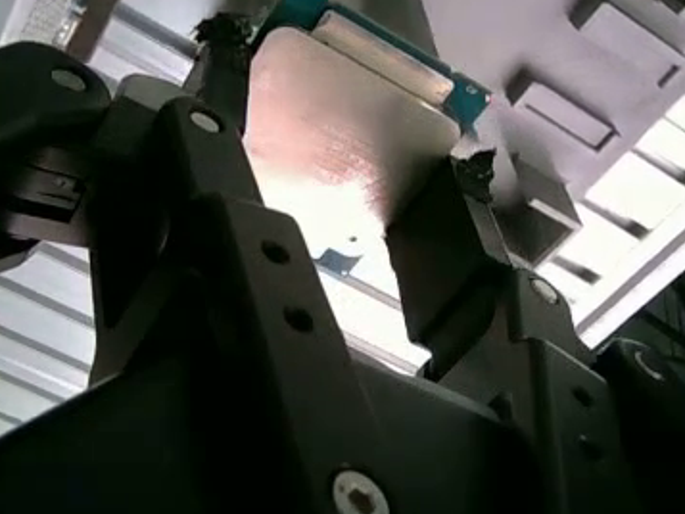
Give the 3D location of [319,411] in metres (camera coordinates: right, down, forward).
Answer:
(-0.002, 0.014, 0.070)

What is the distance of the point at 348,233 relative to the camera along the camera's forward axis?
15.8 cm

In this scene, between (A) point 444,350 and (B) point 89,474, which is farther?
(A) point 444,350

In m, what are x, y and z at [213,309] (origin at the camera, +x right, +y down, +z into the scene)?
(-0.014, 0.006, 0.081)

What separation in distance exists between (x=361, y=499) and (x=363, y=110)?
0.289ft

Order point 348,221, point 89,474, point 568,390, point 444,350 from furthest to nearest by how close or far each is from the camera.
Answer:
point 348,221 > point 444,350 > point 568,390 > point 89,474

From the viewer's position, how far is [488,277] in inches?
5.10

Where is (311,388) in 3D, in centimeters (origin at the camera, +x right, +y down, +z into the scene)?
(-0.3, 1.2, 7.2)

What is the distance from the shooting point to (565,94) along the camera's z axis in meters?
0.387

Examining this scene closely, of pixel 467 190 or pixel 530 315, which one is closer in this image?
pixel 530 315

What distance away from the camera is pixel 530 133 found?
1.314ft

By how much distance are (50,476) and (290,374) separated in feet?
0.073

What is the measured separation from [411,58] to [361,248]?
42 mm

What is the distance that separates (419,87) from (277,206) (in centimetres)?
3.6

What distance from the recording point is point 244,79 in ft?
0.411

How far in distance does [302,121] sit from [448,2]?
0.796ft

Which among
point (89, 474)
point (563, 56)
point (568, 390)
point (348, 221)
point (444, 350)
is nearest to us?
point (89, 474)

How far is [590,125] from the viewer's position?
0.389 metres

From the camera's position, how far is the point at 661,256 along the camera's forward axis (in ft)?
1.515

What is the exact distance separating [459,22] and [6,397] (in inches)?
15.53

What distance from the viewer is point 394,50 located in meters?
0.137

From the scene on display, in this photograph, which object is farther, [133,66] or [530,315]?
[133,66]

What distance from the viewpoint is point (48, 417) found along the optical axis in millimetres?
67
